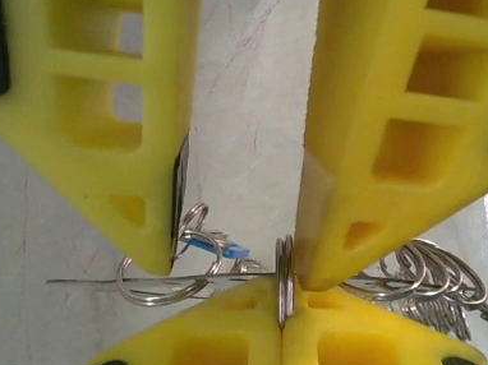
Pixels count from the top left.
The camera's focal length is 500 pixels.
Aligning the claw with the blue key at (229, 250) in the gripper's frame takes 2.6 centimeters left and 10.3 centimeters down.
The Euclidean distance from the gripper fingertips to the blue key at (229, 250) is 17.1 centimeters.
